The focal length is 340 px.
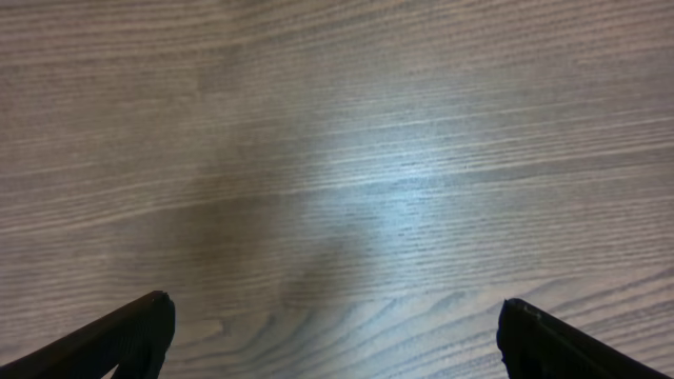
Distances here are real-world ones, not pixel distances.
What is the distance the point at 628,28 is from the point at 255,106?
0.315 meters

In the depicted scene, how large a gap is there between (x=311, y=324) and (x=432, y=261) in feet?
0.345

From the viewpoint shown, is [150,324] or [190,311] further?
[190,311]

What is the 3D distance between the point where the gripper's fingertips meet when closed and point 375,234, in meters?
0.173

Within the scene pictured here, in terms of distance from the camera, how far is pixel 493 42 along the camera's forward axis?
10.93 inches

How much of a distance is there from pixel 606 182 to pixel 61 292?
17.09 inches

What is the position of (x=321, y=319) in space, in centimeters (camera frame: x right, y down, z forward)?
(-1.3, 9.9, 26.1)

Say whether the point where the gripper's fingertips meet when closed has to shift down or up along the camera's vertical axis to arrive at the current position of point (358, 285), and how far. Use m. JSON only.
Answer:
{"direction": "down", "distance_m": 0.040}

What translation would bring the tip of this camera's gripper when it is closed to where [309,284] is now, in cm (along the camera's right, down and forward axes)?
(-2.1, 3.9, 16.7)

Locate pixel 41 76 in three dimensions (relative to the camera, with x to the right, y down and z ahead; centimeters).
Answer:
(-22.9, -8.8, 26.1)

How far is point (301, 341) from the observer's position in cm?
26.0

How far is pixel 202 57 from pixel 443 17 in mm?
196

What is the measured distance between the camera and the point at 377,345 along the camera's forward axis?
0.859 ft

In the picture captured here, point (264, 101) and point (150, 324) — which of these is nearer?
point (150, 324)

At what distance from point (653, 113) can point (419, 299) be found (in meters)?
0.248

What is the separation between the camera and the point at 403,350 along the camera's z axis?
0.263m

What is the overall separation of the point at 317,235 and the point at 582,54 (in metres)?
0.264

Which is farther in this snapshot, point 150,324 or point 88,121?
point 88,121

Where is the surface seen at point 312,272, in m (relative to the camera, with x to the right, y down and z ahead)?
(-0.020, 0.063, 0.262)

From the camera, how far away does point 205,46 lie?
267 mm

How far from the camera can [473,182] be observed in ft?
0.890

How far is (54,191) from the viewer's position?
25.7 cm

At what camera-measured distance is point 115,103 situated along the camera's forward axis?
0.861ft

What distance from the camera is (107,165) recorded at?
260mm

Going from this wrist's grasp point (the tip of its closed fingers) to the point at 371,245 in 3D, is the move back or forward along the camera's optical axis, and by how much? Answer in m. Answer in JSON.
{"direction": "forward", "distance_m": 0.170}
